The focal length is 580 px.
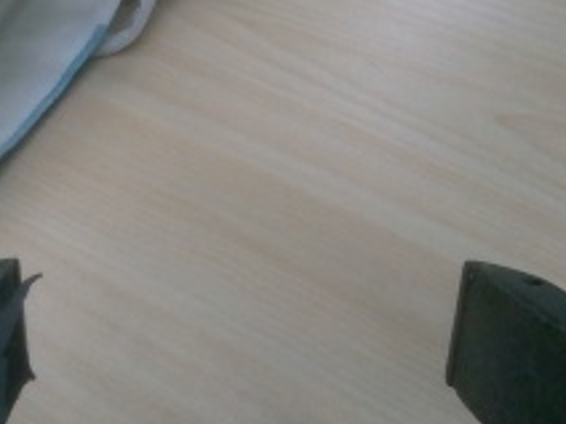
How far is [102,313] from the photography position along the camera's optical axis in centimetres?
18.1

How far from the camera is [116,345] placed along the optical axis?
0.577ft

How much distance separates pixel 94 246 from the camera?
0.634 ft

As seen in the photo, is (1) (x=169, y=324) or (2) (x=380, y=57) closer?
(1) (x=169, y=324)

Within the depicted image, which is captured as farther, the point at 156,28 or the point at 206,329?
the point at 156,28

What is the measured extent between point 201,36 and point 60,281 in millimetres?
128

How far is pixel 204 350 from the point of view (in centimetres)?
18.0

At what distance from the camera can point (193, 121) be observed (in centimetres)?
23.0

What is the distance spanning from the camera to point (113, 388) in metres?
0.169

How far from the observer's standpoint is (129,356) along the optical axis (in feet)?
0.573

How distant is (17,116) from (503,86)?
196 millimetres

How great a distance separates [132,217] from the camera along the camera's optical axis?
0.202 m

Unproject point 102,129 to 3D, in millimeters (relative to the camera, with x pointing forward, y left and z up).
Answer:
(222, 71, 33)

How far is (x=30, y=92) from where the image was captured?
0.216 meters

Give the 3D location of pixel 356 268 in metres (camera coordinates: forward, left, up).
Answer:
(0.204, -0.024, -0.019)

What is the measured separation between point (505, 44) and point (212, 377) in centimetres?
19.6

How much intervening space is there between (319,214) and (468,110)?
0.268 ft

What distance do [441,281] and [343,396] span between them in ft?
0.178

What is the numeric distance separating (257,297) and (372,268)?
0.041m

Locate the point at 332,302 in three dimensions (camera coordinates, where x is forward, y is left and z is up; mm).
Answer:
(196, -16, -30)
